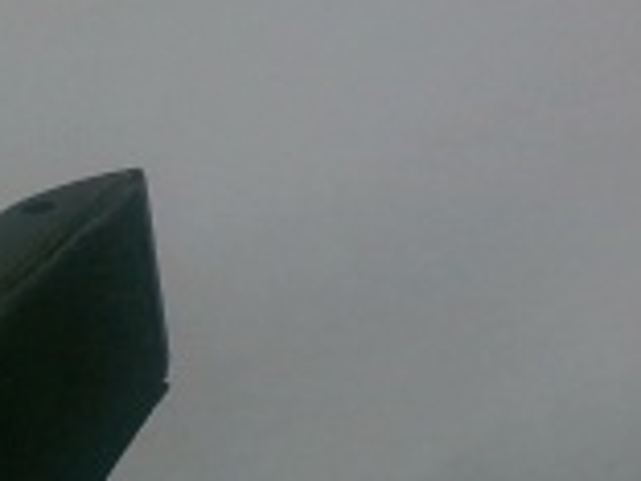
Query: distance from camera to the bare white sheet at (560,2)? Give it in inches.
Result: 8.6 in.
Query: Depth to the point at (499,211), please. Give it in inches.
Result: 6.9 in.
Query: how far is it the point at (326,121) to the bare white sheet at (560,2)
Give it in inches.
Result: 2.9 in.
